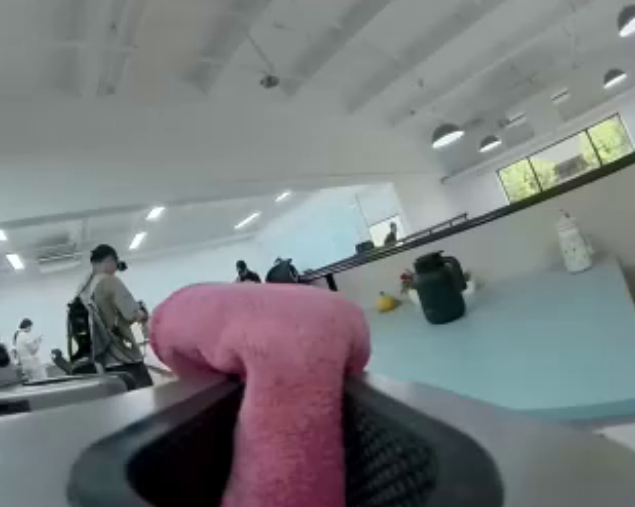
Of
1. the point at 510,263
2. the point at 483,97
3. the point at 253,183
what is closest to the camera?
the point at 510,263

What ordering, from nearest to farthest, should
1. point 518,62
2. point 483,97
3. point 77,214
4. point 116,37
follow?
1. point 116,37
2. point 77,214
3. point 518,62
4. point 483,97

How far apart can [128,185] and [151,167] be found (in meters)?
0.314

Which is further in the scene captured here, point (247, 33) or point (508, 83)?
point (508, 83)

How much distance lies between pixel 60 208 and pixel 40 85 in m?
1.277

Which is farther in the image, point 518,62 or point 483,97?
point 483,97

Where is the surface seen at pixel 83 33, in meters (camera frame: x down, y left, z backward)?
(-1.811, 1.974, -1.795)

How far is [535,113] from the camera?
5.046m

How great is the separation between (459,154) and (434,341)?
657.1cm

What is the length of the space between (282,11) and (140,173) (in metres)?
2.321

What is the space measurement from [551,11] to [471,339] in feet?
19.069

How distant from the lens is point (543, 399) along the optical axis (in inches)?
16.10

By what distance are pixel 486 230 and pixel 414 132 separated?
603.0 centimetres

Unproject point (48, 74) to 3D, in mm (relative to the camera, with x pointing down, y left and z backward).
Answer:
(-1613, 2525, -1995)

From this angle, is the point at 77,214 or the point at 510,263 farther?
the point at 77,214

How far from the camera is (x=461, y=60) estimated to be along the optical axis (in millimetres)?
4480

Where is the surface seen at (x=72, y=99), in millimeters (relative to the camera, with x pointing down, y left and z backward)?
(-1464, 2410, -2286)

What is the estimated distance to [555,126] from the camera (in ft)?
16.019

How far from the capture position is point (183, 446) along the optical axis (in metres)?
0.066

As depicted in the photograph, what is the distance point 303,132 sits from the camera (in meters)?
4.366

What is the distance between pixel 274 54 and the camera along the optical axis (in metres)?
3.405

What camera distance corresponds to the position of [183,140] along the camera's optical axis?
3091 millimetres

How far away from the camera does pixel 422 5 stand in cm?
320.0
